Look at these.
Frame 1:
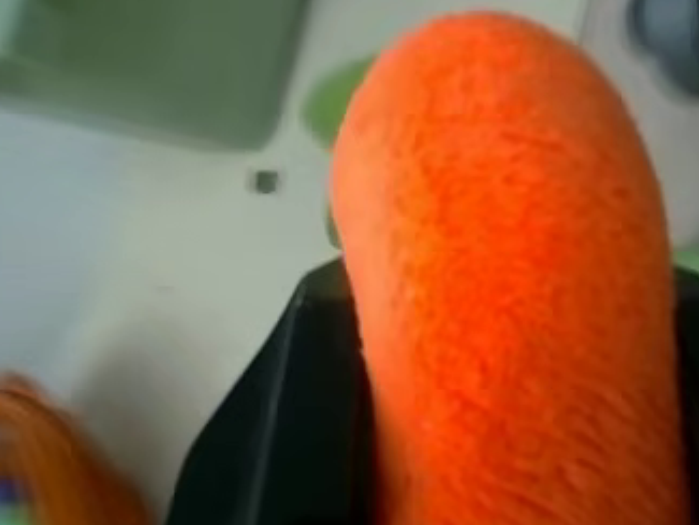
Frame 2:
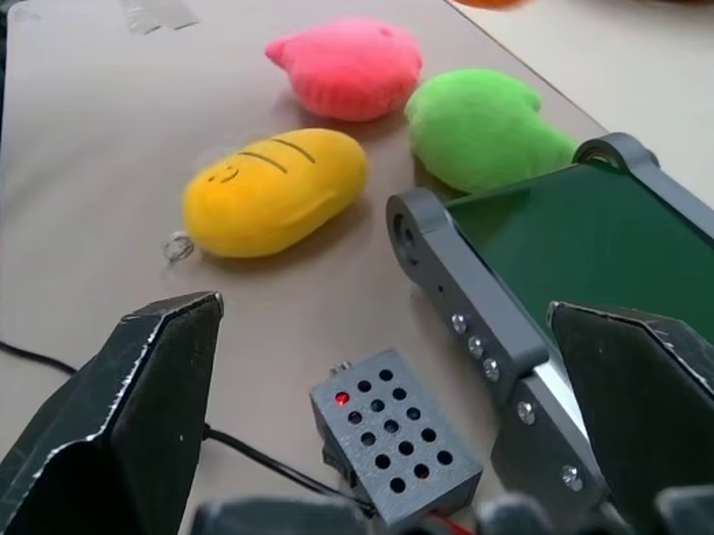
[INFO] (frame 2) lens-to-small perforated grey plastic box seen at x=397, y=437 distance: 195 mm
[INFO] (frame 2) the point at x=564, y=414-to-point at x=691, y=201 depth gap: 62 mm
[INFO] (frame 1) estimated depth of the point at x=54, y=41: 329 mm
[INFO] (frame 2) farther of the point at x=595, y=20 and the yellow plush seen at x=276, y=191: The point at x=595, y=20
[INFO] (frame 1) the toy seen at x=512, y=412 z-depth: 62 mm
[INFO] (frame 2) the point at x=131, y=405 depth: 61 mm
